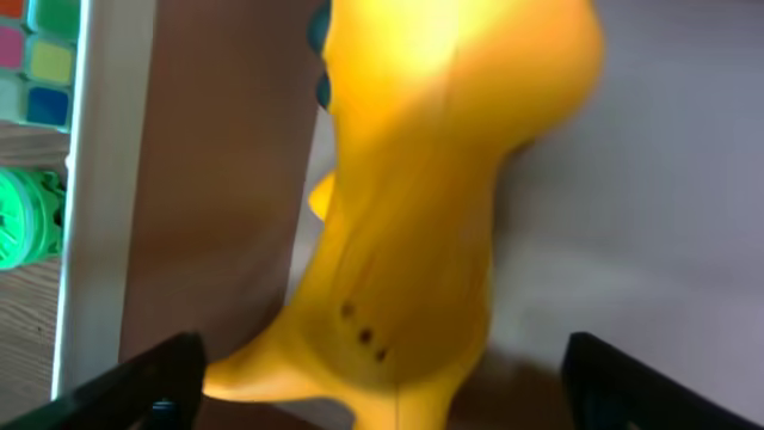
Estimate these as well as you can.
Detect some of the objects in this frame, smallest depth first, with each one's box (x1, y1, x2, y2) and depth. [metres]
1. yellow dinosaur toy: [204, 0, 603, 430]; 0.093 m
2. open box: [57, 0, 764, 428]; 0.130 m
3. green plastic cap: [0, 168, 64, 270]; 0.194 m

